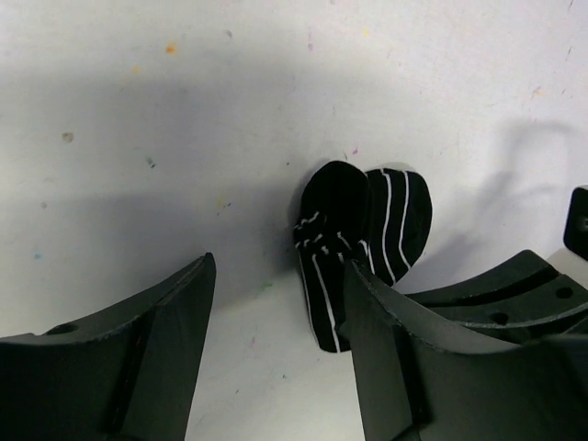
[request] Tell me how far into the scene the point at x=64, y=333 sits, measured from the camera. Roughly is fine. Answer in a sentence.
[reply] The distance between the lens and the point at x=64, y=333 is 71 mm.
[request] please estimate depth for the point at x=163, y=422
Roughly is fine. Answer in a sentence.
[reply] From the lens, the point at x=163, y=422 is about 94 mm away.
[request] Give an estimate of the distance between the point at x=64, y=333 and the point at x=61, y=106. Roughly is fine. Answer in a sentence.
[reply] A string stretched from the point at x=64, y=333 to the point at x=61, y=106 would measure 73 mm.
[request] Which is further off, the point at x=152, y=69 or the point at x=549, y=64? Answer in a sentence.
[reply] Of the point at x=152, y=69 and the point at x=549, y=64, the camera is farther from the point at x=549, y=64.
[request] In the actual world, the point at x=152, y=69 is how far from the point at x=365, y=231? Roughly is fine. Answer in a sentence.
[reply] The vector from the point at x=152, y=69 to the point at x=365, y=231 has a length of 118 mm.
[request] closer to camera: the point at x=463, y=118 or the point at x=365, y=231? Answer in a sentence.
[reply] Of the point at x=463, y=118 and the point at x=365, y=231, the one in front from the camera's view is the point at x=365, y=231.
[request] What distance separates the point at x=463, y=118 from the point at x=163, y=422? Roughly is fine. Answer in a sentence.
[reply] The point at x=463, y=118 and the point at x=163, y=422 sit about 226 mm from each other.
